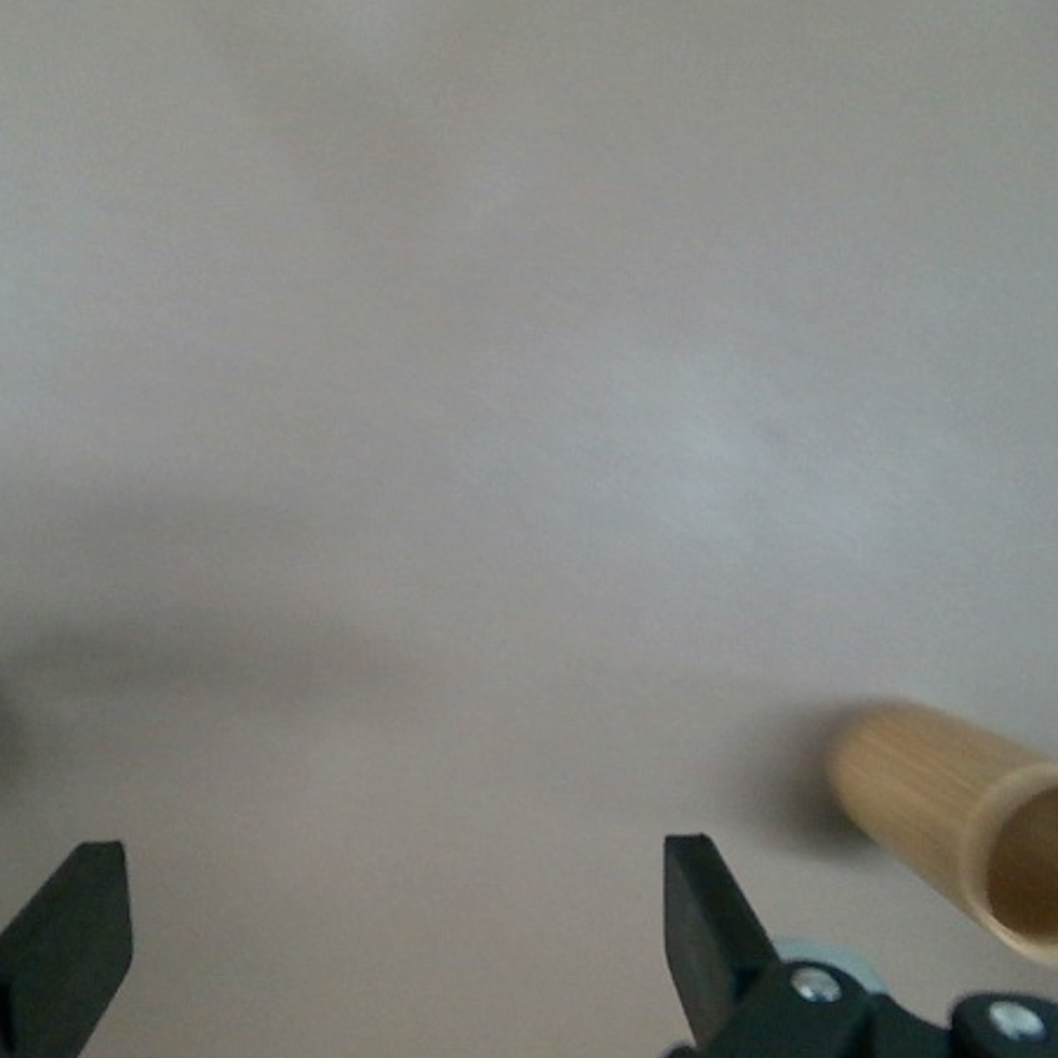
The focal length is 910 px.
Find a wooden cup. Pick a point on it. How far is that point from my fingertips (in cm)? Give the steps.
Where the fingertips would meet: pixel (399, 847), depth ≈ 16.4 cm
Wooden cup: pixel (1035, 847), depth ≈ 43.6 cm
Forward = object depth - fingertip depth = 43.6 - 16.4 = 27.2 cm
Right of the fingertips ≈ 28.9 cm
Down from the fingertips ≈ 10.1 cm
Distance = √(forward² + right² + down²) = √(27.2² + 28.9² + 10.1²) = 41.0 cm
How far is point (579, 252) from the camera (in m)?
0.478
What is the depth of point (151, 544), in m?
0.479
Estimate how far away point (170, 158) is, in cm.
46.8
